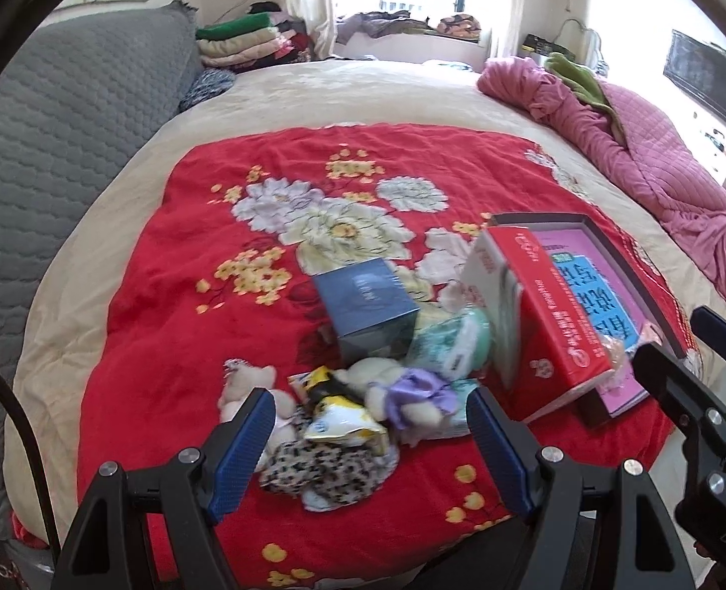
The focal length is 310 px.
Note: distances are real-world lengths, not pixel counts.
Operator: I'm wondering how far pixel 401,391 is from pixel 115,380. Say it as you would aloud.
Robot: Thirty centimetres
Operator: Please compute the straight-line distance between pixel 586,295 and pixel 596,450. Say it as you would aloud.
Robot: Twenty-one centimetres
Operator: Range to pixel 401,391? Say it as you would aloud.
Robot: Twenty-one centimetres
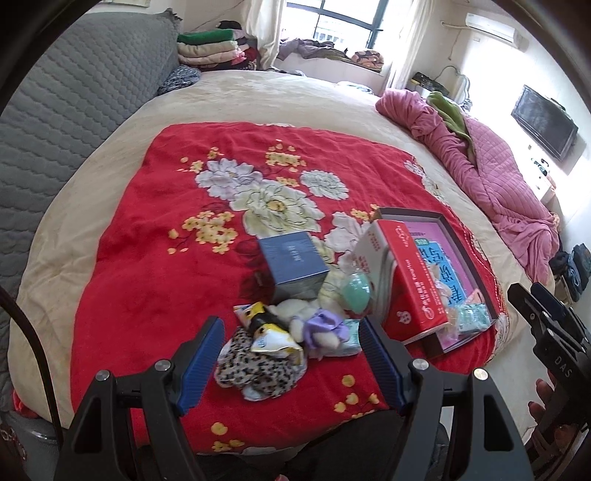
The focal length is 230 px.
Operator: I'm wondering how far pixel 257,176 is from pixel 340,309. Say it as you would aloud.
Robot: Thirty-two centimetres
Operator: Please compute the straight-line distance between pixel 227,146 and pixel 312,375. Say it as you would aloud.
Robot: Fifty-three centimetres
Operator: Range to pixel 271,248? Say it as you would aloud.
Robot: Twenty-nine centimetres
